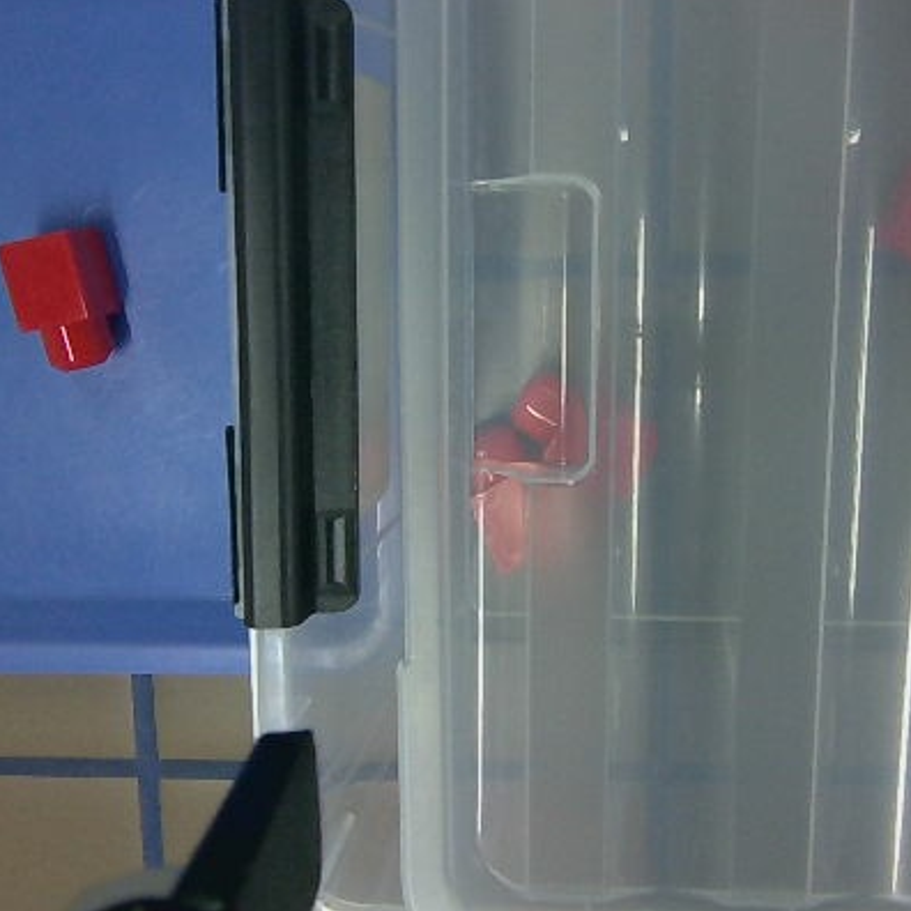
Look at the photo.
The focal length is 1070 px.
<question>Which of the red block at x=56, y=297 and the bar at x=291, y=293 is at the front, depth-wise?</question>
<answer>The bar is in front.</answer>
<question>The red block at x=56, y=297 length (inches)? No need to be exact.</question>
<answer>Looks like 2 in.</answer>
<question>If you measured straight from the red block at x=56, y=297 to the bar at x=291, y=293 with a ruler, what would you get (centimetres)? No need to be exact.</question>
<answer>About 19 cm, straight-line.</answer>
